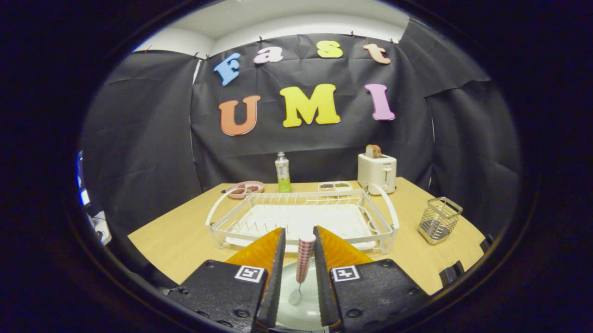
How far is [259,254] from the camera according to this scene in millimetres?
88

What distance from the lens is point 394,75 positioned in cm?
69.4

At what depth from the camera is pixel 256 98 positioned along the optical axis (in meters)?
0.848

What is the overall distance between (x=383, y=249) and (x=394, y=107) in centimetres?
96.6

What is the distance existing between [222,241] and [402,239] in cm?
46.4

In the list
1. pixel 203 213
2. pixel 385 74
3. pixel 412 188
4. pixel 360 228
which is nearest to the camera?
pixel 360 228

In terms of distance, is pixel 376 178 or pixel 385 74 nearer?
pixel 376 178

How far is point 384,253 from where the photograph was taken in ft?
0.772

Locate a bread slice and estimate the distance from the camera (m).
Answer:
(374,151), 0.603 m

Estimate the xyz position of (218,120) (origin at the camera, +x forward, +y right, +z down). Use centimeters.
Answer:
(89.6, -59.0, -40.5)

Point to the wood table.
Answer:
(181, 236)

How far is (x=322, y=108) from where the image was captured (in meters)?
0.839

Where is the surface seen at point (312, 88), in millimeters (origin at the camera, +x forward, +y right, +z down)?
(817, 75, -604)

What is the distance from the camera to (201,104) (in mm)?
819

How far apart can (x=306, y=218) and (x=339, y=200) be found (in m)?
0.164

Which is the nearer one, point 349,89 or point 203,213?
point 203,213

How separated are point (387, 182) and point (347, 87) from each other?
0.726 meters

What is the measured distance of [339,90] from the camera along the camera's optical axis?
0.804 m

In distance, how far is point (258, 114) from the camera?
0.872 meters
